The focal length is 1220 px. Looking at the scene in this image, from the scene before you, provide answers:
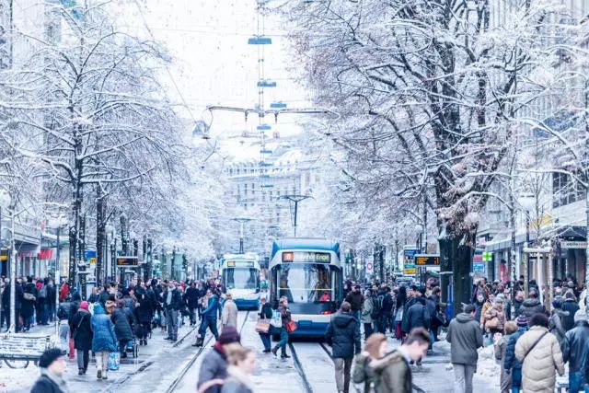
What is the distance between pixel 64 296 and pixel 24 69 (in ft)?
39.7

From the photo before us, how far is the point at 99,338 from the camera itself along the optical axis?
79.2 ft

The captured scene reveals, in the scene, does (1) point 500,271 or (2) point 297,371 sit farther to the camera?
(1) point 500,271

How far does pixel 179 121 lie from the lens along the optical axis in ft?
121

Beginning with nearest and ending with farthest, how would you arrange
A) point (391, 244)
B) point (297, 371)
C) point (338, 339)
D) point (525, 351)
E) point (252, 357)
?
point (252, 357) < point (525, 351) < point (338, 339) < point (297, 371) < point (391, 244)

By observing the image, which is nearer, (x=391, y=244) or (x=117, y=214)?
(x=117, y=214)

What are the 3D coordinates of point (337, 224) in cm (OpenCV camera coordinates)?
(264, 170, 7519)

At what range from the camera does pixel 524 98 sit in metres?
28.4

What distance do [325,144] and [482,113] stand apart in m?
8.07

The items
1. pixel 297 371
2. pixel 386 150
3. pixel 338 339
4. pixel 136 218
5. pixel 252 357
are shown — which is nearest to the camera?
pixel 252 357

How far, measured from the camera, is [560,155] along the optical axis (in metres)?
30.3

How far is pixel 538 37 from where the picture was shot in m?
27.2

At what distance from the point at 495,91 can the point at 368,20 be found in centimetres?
426

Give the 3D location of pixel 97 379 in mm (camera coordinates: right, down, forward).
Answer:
(-3951, 3666, 24406)

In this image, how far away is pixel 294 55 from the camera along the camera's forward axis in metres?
31.8

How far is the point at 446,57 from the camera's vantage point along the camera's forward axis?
30781 mm

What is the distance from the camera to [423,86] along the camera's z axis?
101 feet

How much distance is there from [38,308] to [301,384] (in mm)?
20471

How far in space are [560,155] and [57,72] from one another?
13596mm

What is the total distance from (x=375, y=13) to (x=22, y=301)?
1612cm

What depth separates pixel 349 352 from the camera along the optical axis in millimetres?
20859

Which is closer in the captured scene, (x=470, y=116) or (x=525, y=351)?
(x=525, y=351)

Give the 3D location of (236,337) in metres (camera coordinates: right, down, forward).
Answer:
(-0.54, 1.30, 11.23)
